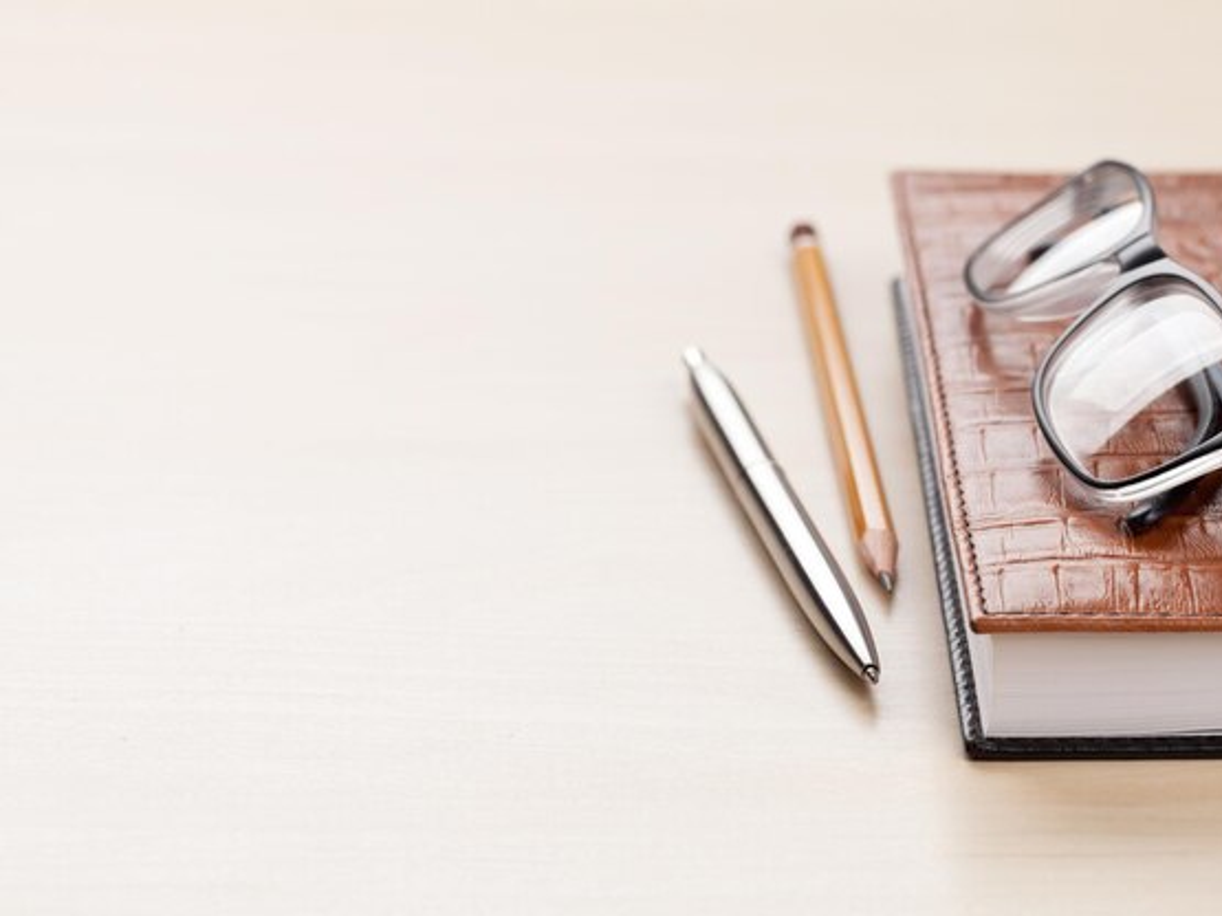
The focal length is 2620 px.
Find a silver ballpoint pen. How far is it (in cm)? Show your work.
Location: (782, 520)
Endpoints: (685, 353), (875, 679)
Apparent size = sqrt((875 - 685)**2 + (679 - 353)**2) = 377 px
Physical size ~ 10.0 cm
Depth = focal length * physical size / apparent size = 2620 * 10.0 / 377 = 69.5 cm
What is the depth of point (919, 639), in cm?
67.8
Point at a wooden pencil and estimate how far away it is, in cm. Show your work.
Location: (844, 408)
Endpoints: (800, 227), (888, 589)
Apparent size = sqrt((888 - 800)**2 + (589 - 227)**2) = 373 px
Physical size ~ 10.4 cm
Depth = focal length * physical size / apparent size = 2620 * 10.4 / 373 = 73.1 cm
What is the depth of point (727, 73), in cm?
91.2
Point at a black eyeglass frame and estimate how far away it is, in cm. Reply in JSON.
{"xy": [1132, 276], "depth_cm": 68.0}
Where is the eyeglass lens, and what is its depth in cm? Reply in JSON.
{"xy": [1146, 379], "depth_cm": 67.3}
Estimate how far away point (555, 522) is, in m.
0.706
